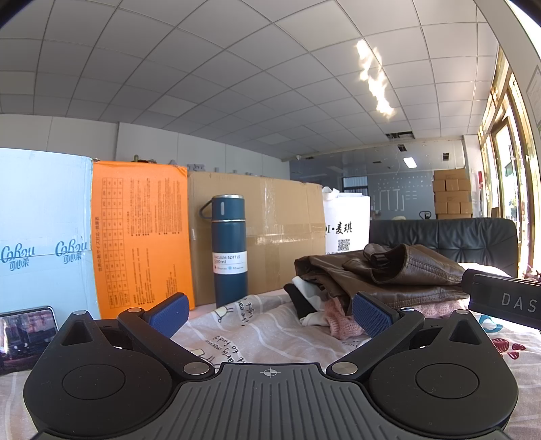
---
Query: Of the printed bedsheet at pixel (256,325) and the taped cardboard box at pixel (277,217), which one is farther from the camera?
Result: taped cardboard box
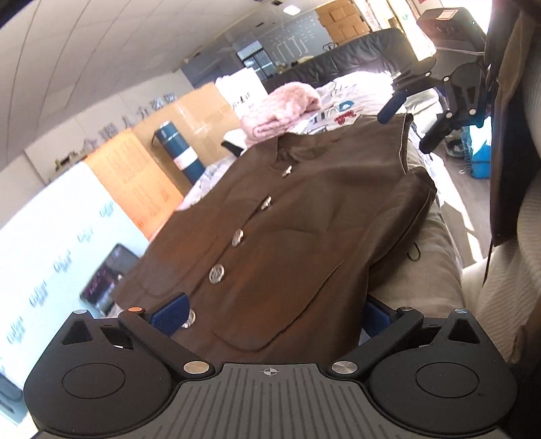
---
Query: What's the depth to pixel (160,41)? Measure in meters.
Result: 2.89
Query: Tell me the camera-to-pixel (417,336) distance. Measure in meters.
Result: 0.08
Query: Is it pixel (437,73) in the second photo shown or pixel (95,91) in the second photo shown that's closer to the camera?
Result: pixel (437,73) in the second photo shown
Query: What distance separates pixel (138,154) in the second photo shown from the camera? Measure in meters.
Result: 0.60
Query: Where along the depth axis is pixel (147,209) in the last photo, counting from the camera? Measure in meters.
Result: 0.61
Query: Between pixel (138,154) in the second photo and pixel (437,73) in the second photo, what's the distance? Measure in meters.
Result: 0.68
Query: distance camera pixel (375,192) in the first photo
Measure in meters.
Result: 5.47
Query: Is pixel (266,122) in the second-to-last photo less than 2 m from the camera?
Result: No.
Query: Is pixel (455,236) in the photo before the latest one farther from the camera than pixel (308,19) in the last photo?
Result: No.
